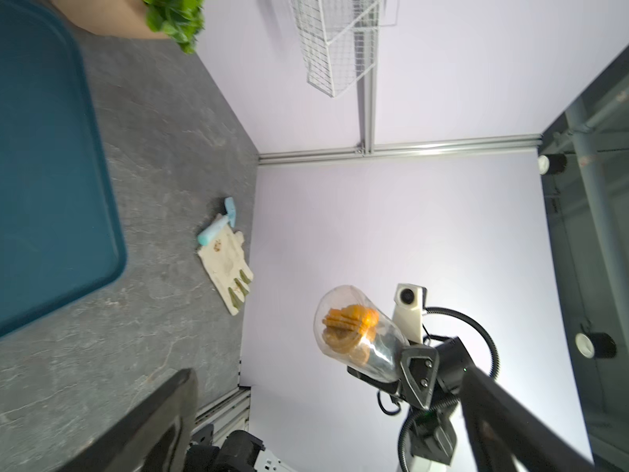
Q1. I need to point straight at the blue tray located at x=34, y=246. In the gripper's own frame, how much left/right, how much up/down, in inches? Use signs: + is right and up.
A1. (-12.0, -2.0)

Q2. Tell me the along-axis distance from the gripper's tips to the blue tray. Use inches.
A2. 7.2

